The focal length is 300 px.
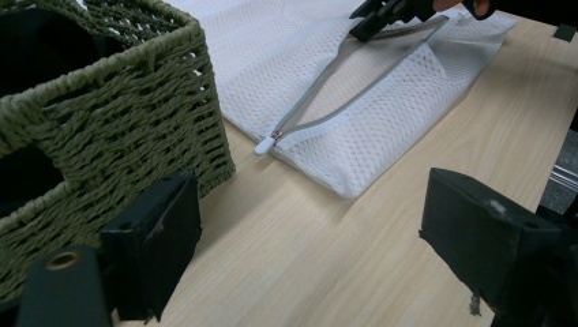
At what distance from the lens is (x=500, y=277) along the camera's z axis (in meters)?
0.07

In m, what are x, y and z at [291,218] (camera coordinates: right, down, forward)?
(0.001, 0.040, 0.214)

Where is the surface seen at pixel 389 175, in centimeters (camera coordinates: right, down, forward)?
(8.2, 0.9, 24.1)

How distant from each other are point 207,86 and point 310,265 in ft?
0.42

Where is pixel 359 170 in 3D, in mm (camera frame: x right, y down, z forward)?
(57, 6, 241)

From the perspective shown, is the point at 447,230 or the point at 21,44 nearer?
the point at 447,230

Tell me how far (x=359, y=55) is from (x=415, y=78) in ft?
0.23

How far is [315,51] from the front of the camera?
1.142 ft

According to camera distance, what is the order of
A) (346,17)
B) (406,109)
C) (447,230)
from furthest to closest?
(346,17)
(406,109)
(447,230)

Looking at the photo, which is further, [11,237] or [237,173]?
[237,173]

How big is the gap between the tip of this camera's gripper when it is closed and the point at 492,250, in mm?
60

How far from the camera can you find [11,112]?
0.10 meters

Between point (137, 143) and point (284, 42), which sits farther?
point (284, 42)

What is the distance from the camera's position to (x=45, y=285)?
0.06 meters

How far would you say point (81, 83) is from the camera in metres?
0.12

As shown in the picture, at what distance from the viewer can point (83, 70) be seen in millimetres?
117

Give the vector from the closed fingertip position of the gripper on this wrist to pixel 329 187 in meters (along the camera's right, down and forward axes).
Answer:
(0.022, 0.011, 0.117)

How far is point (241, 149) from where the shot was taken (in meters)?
0.26

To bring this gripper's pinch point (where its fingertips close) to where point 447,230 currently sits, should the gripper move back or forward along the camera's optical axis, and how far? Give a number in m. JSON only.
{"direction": "back", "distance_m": 0.030}

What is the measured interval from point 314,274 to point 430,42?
333mm

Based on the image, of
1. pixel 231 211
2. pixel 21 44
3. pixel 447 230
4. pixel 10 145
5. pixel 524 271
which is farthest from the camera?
pixel 231 211

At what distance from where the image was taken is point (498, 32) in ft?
1.31

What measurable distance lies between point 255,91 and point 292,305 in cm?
20.1

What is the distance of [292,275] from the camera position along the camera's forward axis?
0.19 m

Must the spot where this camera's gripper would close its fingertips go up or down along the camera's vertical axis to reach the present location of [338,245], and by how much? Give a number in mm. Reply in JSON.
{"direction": "down", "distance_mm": 49}

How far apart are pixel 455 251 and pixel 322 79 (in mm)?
263

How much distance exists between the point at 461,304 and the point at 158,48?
0.724ft
